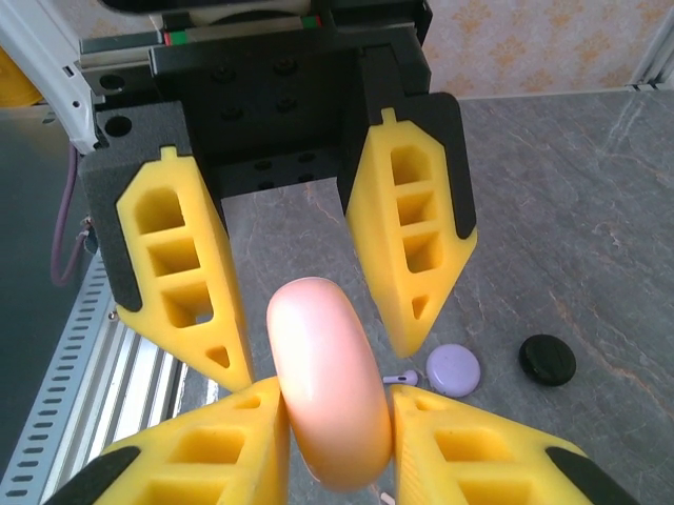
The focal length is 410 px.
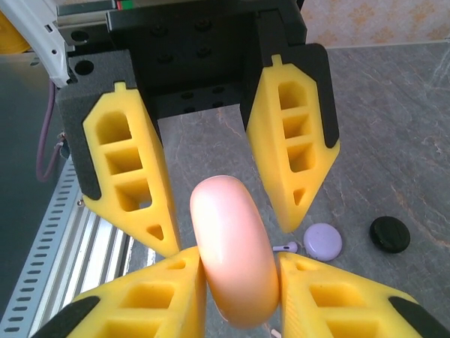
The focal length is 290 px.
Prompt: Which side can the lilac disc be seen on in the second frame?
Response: right

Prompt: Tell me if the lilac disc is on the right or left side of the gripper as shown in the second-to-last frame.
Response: right

